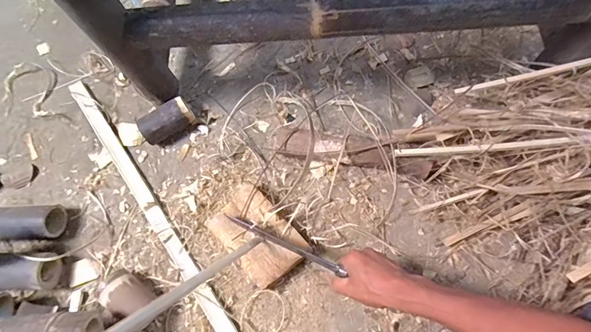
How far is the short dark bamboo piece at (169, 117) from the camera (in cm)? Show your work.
Edge pixels: (142, 136), (189, 108)
Physical size ≈ 11.2 cm
Size in the image = √((189 - 142)² + (136 - 108)²) = 55 px
Focal length ≈ 360 px
Distance = focal length × physical size / size in the image = 360 × 11.2 / 55 = 73.3 cm
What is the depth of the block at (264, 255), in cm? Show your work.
Edge pixels: (233, 190), (300, 262)
Physical size ≈ 17.9 cm
Size in the image = √((300 - 233)² + (262 - 190)²) = 98 px
Distance = focal length × physical size / size in the image = 360 × 17.9 / 98 = 65.8 cm
